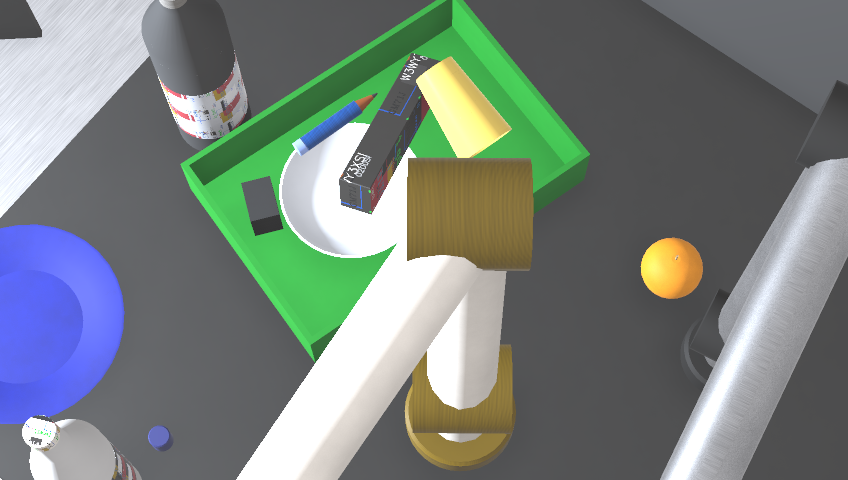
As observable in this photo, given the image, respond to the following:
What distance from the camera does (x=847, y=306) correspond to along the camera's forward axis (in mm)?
1675

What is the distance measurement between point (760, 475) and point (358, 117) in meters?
0.617

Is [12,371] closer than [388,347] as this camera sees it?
No

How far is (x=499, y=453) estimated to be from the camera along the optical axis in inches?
63.31

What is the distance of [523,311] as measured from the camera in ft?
5.498

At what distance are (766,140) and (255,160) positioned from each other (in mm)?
603

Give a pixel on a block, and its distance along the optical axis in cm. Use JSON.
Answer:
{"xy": [262, 205], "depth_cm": 166.9}

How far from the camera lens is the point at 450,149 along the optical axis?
5.714 feet

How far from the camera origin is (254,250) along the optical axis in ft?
5.579

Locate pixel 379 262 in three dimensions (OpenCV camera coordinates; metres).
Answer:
(-0.051, 0.026, 1.694)

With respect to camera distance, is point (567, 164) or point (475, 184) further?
point (567, 164)

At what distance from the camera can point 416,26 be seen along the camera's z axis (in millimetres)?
1735

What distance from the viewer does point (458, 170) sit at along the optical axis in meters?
1.179

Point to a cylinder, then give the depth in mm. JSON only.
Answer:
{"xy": [160, 438], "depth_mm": 1604}

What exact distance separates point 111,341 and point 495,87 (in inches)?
21.21

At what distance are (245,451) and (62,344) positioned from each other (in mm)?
243

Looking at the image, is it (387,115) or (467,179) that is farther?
(387,115)

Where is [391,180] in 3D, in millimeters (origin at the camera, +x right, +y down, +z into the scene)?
(-38, -69, 1719)

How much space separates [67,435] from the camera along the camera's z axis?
137.4cm
